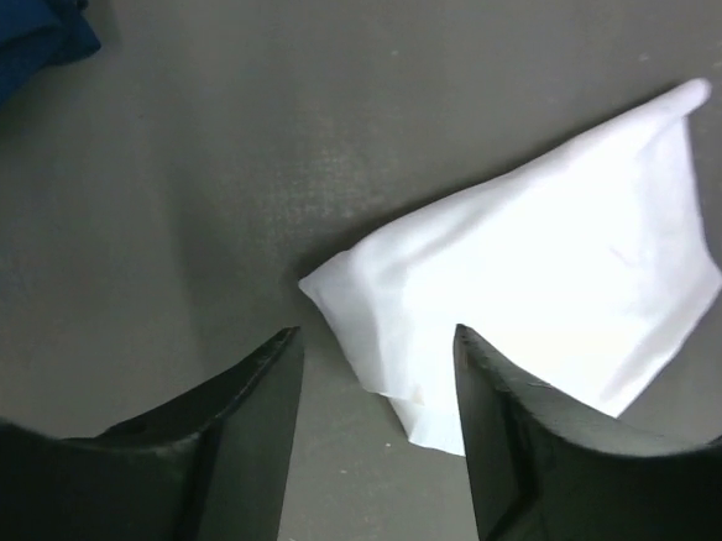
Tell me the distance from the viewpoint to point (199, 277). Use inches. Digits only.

6.1

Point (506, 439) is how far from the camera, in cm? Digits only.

8.8

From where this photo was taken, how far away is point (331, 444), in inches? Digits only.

7.4

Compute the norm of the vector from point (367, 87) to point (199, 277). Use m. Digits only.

0.088

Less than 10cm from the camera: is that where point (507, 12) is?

no

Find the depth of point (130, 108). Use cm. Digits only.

14.0

